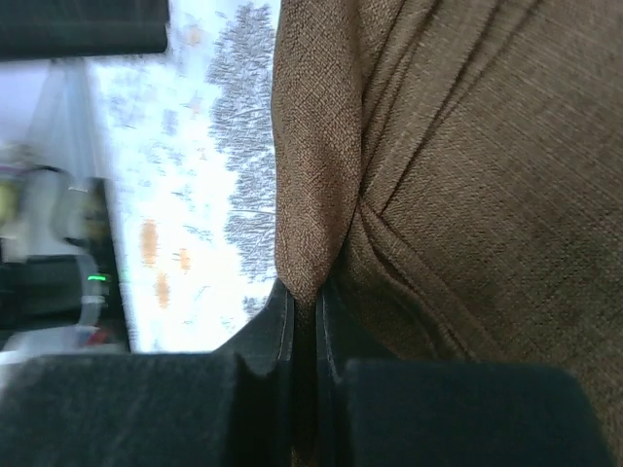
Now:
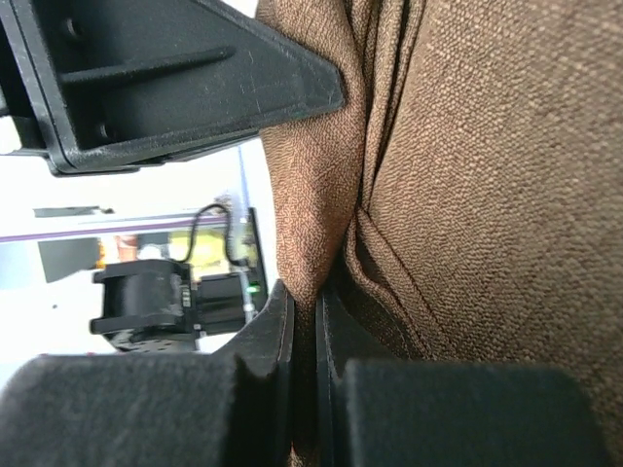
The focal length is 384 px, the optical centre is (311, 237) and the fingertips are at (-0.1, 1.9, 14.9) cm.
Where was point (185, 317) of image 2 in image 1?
[4, 308]
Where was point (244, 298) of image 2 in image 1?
[83, 287]
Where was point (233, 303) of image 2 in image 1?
[67, 293]
